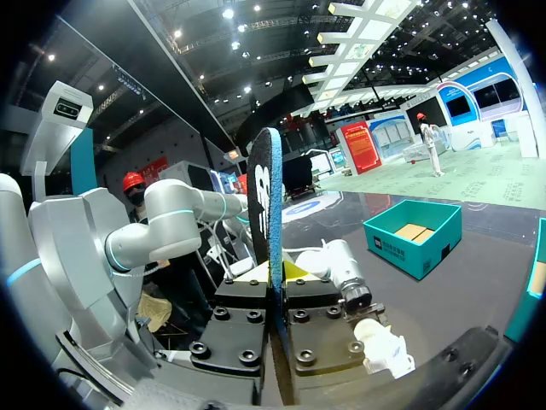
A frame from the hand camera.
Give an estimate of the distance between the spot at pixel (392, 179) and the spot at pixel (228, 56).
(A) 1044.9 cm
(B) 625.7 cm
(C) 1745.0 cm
(B)
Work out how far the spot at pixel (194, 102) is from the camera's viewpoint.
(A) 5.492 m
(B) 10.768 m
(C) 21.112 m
(A)
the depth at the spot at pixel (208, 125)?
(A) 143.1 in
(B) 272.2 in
(B)
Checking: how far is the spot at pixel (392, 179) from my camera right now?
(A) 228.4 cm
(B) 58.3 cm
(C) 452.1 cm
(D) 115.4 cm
(C)
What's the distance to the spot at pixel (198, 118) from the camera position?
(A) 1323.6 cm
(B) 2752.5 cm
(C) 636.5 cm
(C)
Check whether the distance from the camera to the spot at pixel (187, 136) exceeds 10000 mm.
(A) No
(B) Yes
(A)
